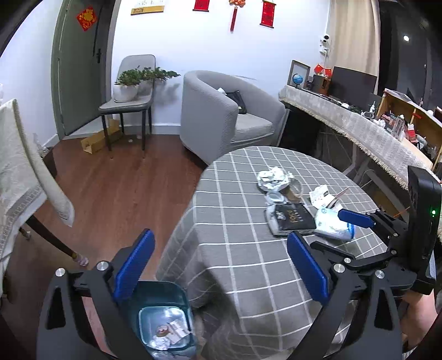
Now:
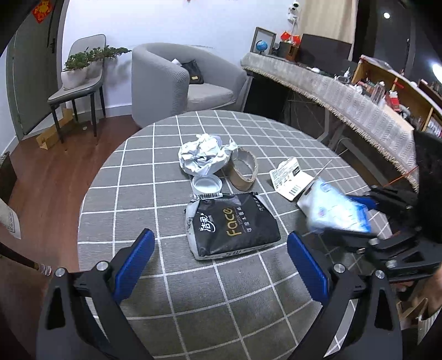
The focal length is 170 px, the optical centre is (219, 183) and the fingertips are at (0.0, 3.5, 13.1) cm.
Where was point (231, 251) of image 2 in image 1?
[293, 230]
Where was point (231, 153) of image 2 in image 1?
[291, 179]
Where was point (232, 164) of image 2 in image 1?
[288, 186]
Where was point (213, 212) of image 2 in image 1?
[283, 211]
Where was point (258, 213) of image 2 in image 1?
[305, 213]
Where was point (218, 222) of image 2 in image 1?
[286, 215]
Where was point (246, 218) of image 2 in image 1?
[299, 215]
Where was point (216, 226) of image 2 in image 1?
[286, 217]
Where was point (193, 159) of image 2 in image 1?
[269, 181]
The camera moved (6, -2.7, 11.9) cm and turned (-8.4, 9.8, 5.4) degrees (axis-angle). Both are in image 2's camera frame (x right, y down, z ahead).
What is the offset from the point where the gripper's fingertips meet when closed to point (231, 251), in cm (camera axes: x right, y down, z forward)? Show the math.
Same point in image 1: (293, 230)
Lens distortion: small
Without the rotation = (293, 230) rotated by (8.4, -9.8, -5.4) degrees = (262, 197)
Shift in y = 197 - 251 = -54 px
Pixels from centre = 197 - 183 = 14 px
Depth = (focal length * move down - pixels from centre * move ahead) / shift = (170 * (-2.7) - 14 * 11.9) / (-54) = (-459 - 166.6) / (-54) = -625.6 / (-54) = 11.6 cm
Right of the camera ~ 0.9 cm
Down from the camera ~ 4.9 cm
Offset = (right, down, depth) - fingertips = (0.9, 4.9, 11.6) - (0.0, 3.5, 13.1) = (0.9, 1.4, -1.5) cm
Between the fingers? yes
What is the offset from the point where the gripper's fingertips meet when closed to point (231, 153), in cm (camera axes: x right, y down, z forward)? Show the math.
Same point in image 1: (291, 179)
Lens distortion: too large to triangulate
Depth by eye ~ 17.3 cm
Right of the camera = (x - centre x) * depth / focal length = (231 - 219) * 17.3 / 170 = 1.2 cm
Down from the camera = (y - centre y) * depth / focal length = (153 - 183) * 17.3 / 170 = -3.1 cm
Offset = (right, down, depth) - fingertips = (1.2, -3.1, 17.3) - (0.0, 3.5, 13.1) = (1.2, -6.6, 4.2) cm
Between the fingers? no
